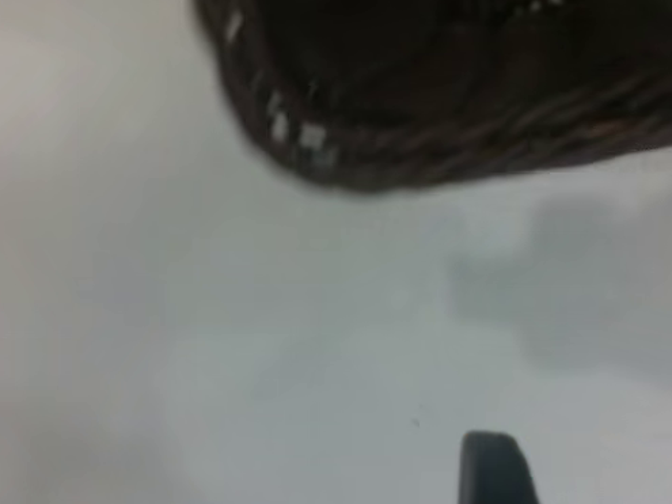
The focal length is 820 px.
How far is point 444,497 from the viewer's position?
29.5 centimetres

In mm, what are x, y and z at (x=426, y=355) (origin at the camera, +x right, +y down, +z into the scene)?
(32, 36, 288)

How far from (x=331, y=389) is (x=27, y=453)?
0.444 ft

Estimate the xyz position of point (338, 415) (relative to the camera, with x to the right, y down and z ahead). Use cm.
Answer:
(0.1, 6.0, 30.0)

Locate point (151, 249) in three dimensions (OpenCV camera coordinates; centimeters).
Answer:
(-6.9, -0.1, 30.8)

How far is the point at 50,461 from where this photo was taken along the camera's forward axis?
1.102 feet

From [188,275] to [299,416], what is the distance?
2.63 inches

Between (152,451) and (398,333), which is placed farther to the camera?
(152,451)

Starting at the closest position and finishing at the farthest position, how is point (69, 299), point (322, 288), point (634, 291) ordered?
1. point (634, 291)
2. point (322, 288)
3. point (69, 299)

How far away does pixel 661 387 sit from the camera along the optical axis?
0.270 meters

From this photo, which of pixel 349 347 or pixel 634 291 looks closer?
pixel 634 291

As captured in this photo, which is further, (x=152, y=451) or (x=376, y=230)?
(x=152, y=451)

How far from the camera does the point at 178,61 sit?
0.960ft

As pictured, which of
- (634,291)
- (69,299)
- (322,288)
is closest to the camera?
(634,291)

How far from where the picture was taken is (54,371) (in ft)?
1.076

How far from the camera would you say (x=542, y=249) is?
10.74 inches

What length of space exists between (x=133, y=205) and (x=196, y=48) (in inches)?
2.44

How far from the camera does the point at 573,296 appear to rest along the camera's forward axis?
0.273 metres

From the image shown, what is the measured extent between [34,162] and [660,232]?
22.3 centimetres

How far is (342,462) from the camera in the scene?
0.994 feet

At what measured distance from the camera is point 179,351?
0.312 meters

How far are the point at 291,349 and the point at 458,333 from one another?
6.1 cm

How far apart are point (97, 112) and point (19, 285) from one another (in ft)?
0.254
